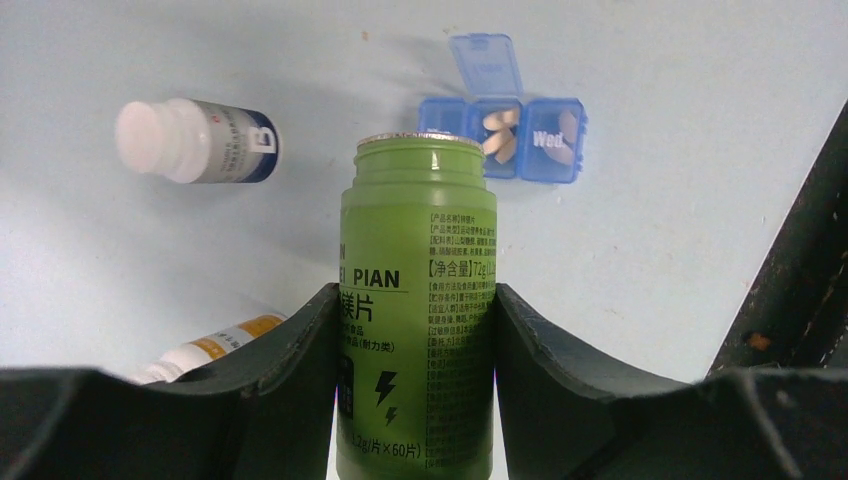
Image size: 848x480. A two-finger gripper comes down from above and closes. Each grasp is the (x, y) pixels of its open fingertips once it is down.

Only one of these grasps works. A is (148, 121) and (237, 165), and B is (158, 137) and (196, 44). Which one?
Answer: A

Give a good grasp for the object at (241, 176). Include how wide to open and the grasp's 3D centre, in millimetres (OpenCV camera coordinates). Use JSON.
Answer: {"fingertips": [[191, 81], [192, 200]], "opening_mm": 71, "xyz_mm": [-142, -59, 257]}

